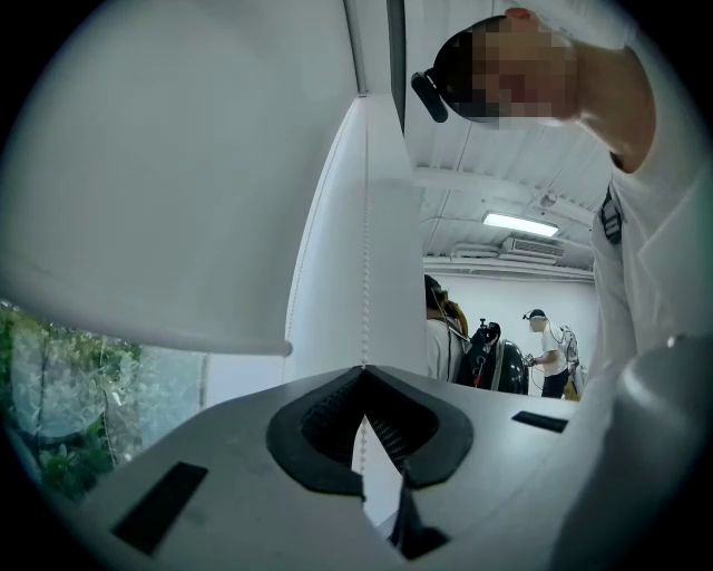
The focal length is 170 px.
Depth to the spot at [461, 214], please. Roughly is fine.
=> The depth is 1.8 metres.
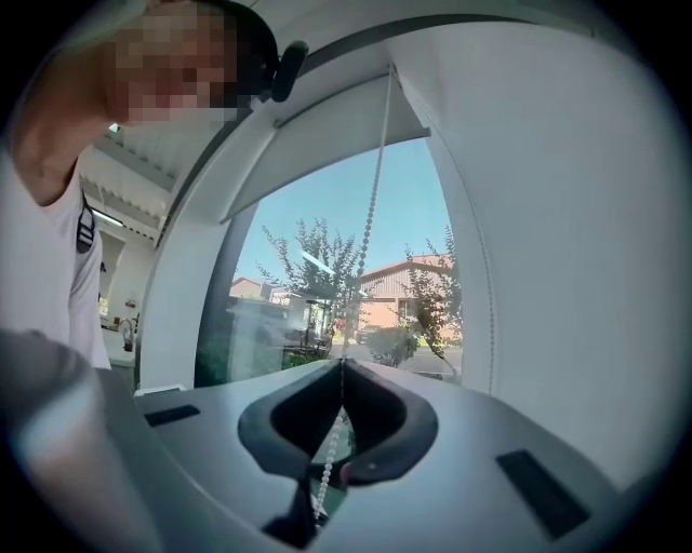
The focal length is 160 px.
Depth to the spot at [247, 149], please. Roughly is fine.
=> The depth is 0.6 metres.
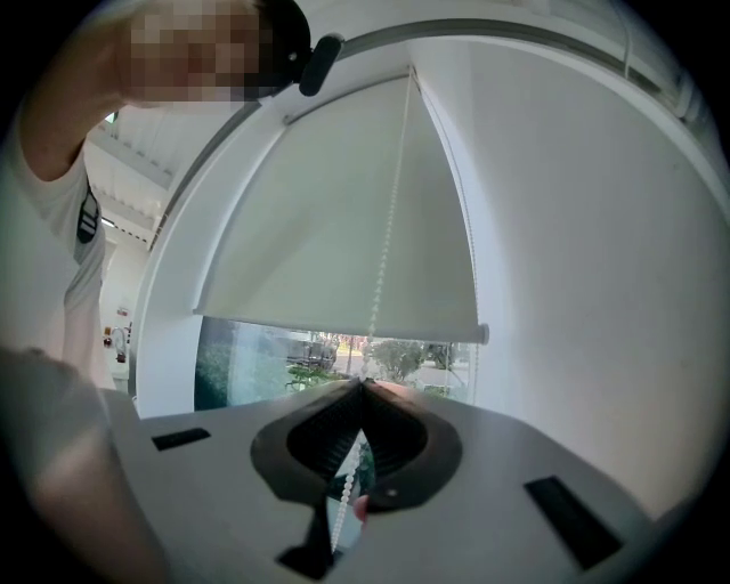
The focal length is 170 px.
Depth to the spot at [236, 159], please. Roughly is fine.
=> The depth is 0.5 metres.
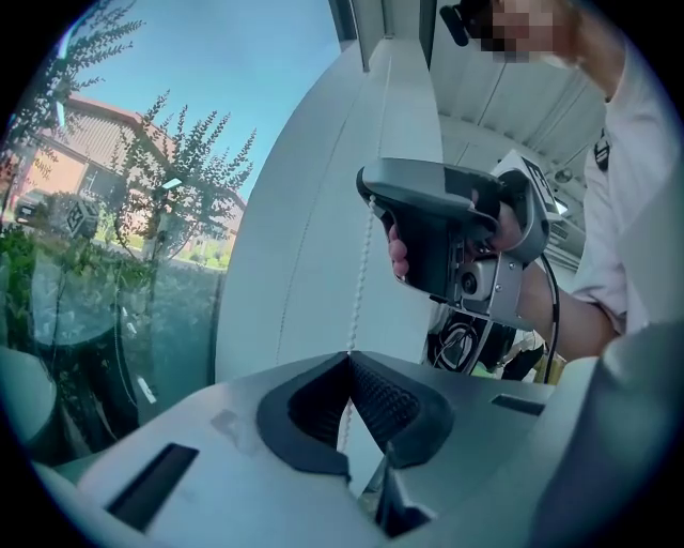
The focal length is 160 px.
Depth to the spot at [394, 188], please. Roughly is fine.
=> The depth is 0.1 metres.
